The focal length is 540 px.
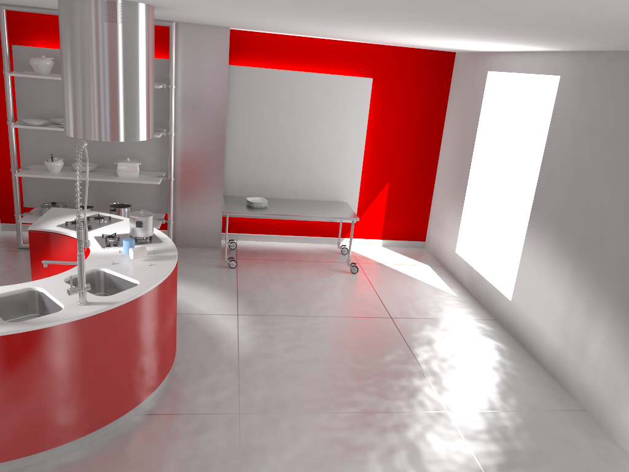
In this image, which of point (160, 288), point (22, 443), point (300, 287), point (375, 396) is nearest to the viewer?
point (22, 443)

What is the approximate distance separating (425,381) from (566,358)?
1.17 m

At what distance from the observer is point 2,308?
3.20 meters

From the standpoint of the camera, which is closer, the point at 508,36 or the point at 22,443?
the point at 22,443

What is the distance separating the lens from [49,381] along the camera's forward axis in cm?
298

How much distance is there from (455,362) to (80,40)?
379cm

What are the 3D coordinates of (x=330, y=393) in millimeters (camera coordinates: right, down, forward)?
(116, 1166, 4049)

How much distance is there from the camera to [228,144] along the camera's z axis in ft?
21.3

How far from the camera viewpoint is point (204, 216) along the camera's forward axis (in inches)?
262

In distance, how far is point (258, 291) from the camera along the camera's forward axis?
5696mm

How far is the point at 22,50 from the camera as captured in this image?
5878 mm

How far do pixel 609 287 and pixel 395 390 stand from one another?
1724 mm

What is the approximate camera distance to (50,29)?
6.12 meters

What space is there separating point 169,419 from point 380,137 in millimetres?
4613

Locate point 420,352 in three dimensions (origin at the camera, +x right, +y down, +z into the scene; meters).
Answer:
(0.93, 1.02, 4.76)

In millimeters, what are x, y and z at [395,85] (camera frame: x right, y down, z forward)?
(1024, -1890, 6855)

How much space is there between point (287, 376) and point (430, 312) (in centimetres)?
198

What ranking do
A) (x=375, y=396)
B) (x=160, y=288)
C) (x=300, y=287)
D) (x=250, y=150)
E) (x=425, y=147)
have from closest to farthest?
(x=160, y=288)
(x=375, y=396)
(x=300, y=287)
(x=250, y=150)
(x=425, y=147)

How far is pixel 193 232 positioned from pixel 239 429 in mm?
3544

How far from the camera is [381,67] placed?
6.76 m

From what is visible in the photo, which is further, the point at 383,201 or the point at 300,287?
the point at 383,201

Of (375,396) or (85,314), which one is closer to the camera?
(85,314)

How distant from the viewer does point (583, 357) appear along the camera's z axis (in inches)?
164
